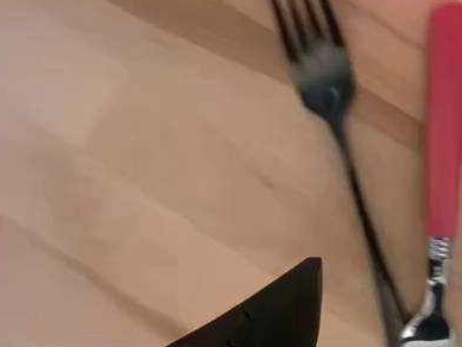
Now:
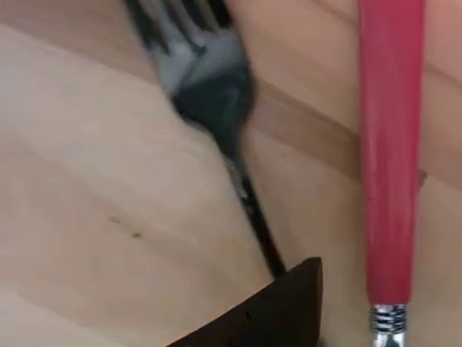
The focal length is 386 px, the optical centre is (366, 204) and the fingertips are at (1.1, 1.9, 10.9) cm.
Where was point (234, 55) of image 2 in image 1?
[341, 66]
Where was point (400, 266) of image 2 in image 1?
[449, 213]
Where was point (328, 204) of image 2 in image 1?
[401, 171]
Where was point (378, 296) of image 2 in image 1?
[432, 233]
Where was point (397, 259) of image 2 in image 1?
[447, 208]
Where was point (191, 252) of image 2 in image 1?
[306, 201]
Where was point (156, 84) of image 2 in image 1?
[291, 86]
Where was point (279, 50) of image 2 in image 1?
[374, 66]
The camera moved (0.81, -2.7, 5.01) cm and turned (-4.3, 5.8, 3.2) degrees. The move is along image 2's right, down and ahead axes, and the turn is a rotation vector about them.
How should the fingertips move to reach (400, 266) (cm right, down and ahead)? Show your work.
In image 1: (449, 213)
Lens distortion: small
Without the rotation = (449, 213) rotated by (4.3, -5.8, -3.2) degrees = (409, 181)
Parallax in y = 181 − 266 = -85 px
Pixels from centre = 181 − 204 = -23 px
Depth = (focal length × move down − pixels from centre × move ahead) ÷ parallax = (386 × (-2.7) − (-23) × 5.01) ÷ (-85) = (-1042.2 − (-115.23)) ÷ (-85) = -926.97 ÷ (-85) = 10.9 cm
Right of the camera = (x − centre x) × depth ÷ focal length = (400 − 366) × 10.9 ÷ 386 = 1.0 cm
Down from the camera = (y − centre y) × depth ÷ focal length = (266 − 204) × 10.9 ÷ 386 = 1.8 cm
From the fingertips = (right, down, depth) − fingertips = (1.0, 1.8, 10.9) − (1.1, 1.9, 10.9) = (-0.1, -0.1, 0.0) cm
Between the fingers? yes
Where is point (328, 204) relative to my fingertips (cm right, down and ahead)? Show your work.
In image 1: (401, 171)
Lens distortion: small
Without the rotation = (401, 171) rotated by (4.3, -5.8, -3.2) degrees = (359, 141)
Parallax in y = 141 − 204 = -63 px
Pixels from centre = 141 − 204 = -63 px
Depth = (focal length × move down − pixels from centre × move ahead) ÷ parallax = (386 × (-2.7) − (-63) × 5.01) ÷ (-63) = (-1042.2 − (-315.63)) ÷ (-63) = -726.57 ÷ (-63) = 11.5 cm
Right of the camera = (x − centre x) × depth ÷ focal length = (328 − 366) × 11.5 ÷ 386 = -1.1 cm
Down from the camera = (y − centre y) × depth ÷ focal length = (204 − 204) × 11.5 ÷ 386 = 0.0 cm
From the fingertips = (right, down, depth) − fingertips = (-1.1, 0.0, 11.5) − (1.1, 1.9, 10.9) = (-2.2, -1.9, 0.6) cm
Between the fingers? maybe
